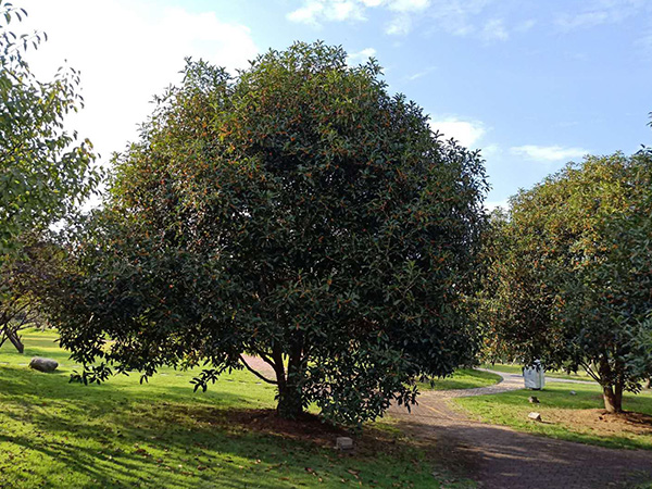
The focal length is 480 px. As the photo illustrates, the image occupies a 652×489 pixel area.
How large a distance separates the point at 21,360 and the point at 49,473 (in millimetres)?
26443

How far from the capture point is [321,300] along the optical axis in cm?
1180

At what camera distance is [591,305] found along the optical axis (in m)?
15.2

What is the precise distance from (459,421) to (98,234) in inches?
692

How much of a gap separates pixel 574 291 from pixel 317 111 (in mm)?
10759

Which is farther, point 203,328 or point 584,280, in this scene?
point 584,280

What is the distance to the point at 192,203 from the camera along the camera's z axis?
39.9 feet

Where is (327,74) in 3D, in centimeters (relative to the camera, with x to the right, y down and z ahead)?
(5, -511, 1428)

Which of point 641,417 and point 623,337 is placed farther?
point 641,417

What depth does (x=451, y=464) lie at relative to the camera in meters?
14.3

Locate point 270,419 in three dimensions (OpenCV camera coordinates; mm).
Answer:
(-1901, 5962, 16141)

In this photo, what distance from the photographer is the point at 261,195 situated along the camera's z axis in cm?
1174

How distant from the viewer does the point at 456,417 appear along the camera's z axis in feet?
75.7

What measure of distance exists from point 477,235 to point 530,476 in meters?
6.96

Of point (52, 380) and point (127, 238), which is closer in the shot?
point (127, 238)

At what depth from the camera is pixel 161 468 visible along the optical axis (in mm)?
10898

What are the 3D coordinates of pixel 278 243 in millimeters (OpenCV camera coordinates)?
(-1199, -14, 12055)

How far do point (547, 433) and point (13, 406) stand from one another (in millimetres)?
19923

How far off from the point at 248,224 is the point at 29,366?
21822mm

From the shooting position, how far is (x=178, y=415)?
16.8m

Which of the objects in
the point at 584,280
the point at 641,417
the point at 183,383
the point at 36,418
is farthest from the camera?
the point at 183,383

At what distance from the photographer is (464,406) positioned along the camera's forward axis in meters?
26.5

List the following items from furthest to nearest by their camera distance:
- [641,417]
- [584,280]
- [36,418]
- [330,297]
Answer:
[641,417], [584,280], [36,418], [330,297]
